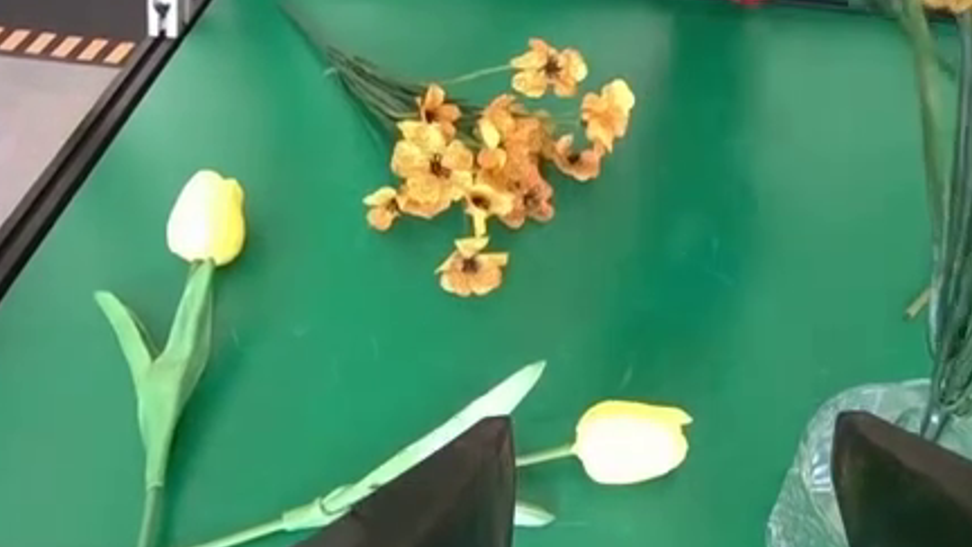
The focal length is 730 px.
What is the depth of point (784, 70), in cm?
49.0
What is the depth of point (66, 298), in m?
0.35
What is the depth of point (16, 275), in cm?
35.7
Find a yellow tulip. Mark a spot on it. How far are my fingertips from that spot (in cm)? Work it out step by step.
Where the fingertips would meet: at (664, 455), depth ≈ 10.9 cm
Yellow tulip: at (203, 223), depth ≈ 34.5 cm
Ahead = object depth − fingertip depth = 34.5 − 10.9 = 23.6 cm
Right of the fingertips ≈ -19.7 cm
Down from the fingertips ≈ -7.0 cm
Total distance = √(ahead² + right² + down²) = √(23.6² + (-19.7)² + (-7.0)²) = 31.5 cm
